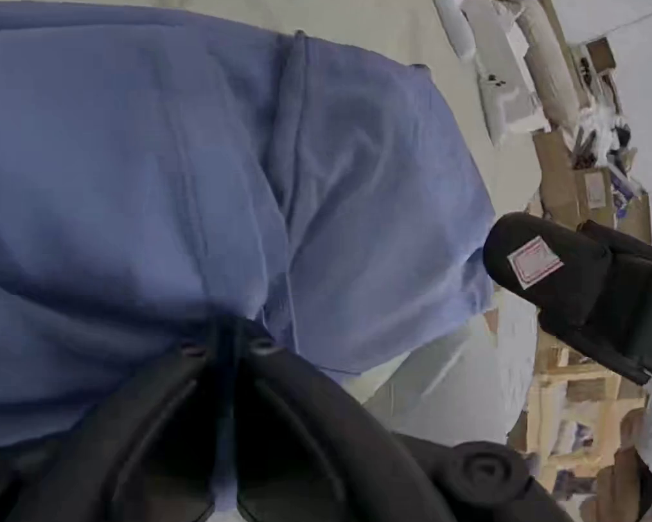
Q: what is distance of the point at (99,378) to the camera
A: It's 93 millimetres away.
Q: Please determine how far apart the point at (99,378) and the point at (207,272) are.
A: 48 millimetres or so.
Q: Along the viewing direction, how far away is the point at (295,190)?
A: Roughly 142 millimetres from the viewpoint.
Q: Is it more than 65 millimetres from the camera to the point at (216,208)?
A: yes
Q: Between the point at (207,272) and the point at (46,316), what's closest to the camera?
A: the point at (46,316)
